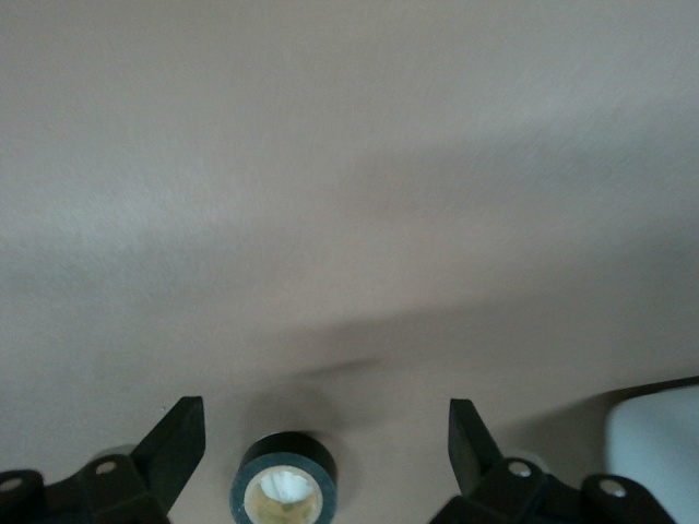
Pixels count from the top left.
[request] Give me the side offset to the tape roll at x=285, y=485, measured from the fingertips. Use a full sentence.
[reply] Laterally, the tape roll at x=285, y=485 lies away from the gripper tips by 24 mm to the left.
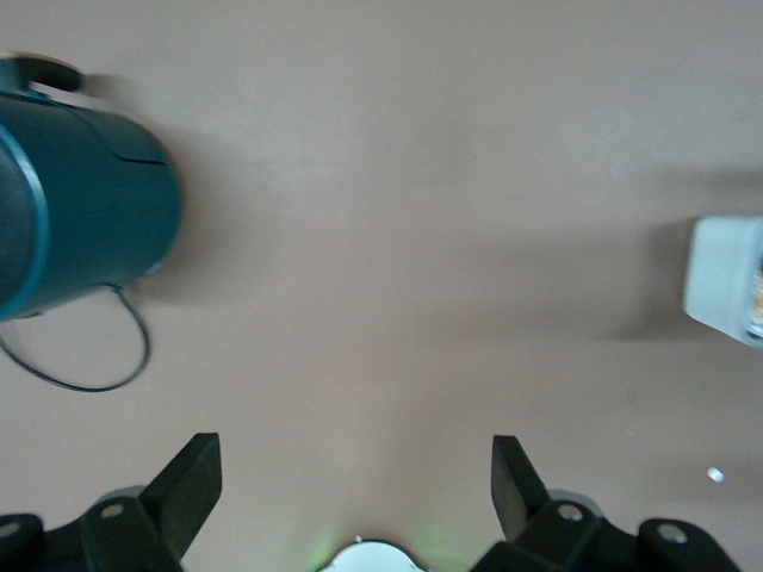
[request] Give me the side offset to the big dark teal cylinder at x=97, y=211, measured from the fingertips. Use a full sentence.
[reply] Laterally, the big dark teal cylinder at x=97, y=211 lies away from the gripper tips by 276 mm to the left.
